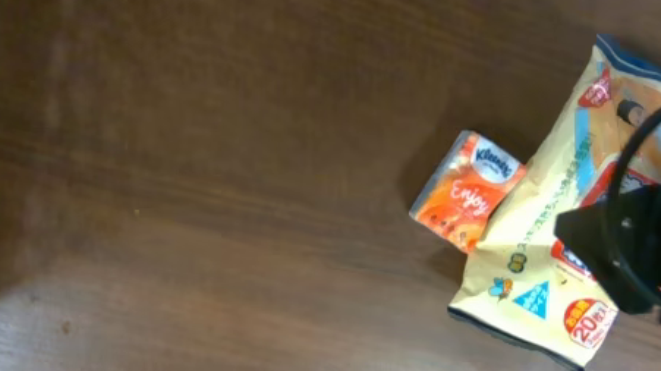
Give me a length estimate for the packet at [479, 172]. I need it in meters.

0.074

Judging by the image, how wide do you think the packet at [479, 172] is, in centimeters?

5.0

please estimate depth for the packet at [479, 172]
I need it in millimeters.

337

